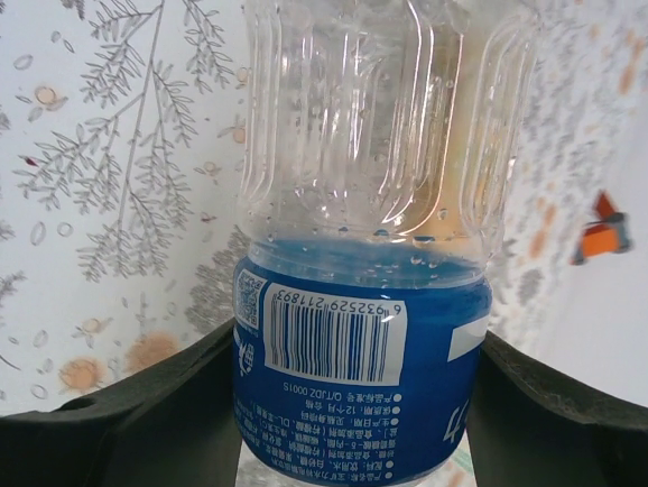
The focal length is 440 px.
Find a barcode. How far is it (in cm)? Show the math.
Pixel: (338, 339)
Edge pixels: (263, 327), (404, 346)
Apparent size = √((404 - 263)² + (346 - 327)²) = 142 px
Real size ≈ 2.9 cm
Distance = focal length × real size / apparent size = 440 × 2.9 / 142 = 9.0 cm
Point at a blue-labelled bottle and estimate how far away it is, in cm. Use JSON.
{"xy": [340, 410], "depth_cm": 9.0}
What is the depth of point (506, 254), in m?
0.527
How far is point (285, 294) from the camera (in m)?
0.088
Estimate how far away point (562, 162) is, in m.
0.551
